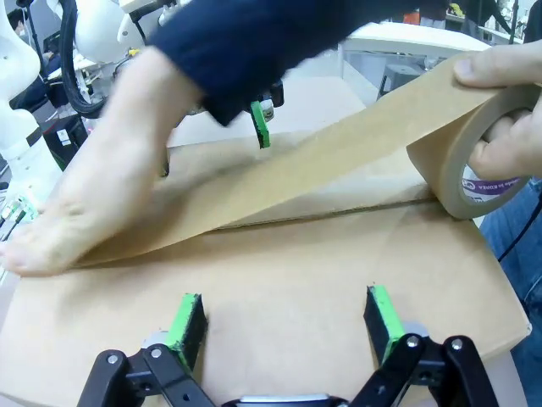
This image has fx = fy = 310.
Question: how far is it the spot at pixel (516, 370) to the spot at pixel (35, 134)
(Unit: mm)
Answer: Approximately 856 millimetres

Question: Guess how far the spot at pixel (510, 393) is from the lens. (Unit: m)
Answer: Approximately 0.175 metres

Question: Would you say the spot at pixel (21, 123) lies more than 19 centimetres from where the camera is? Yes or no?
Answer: Yes

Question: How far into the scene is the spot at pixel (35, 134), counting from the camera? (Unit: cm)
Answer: Approximately 50.3 centimetres

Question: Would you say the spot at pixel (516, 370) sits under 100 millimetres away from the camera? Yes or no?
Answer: No

